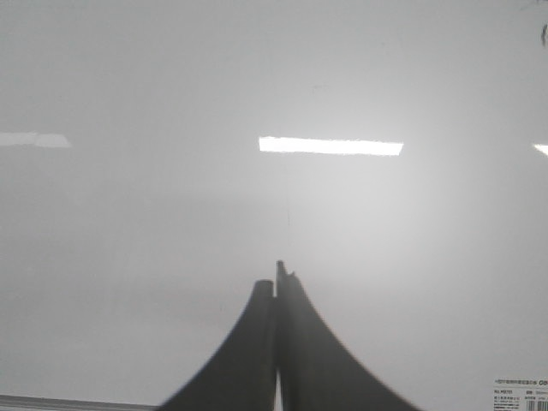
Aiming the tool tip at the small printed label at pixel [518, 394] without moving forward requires 16.8 cm right and 16.2 cm down.
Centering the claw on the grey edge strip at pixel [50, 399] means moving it 17.4 cm left and 19.1 cm down.
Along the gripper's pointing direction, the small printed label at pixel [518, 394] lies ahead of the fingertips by 13.1 cm.
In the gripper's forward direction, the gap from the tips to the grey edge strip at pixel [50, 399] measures 15.2 cm.
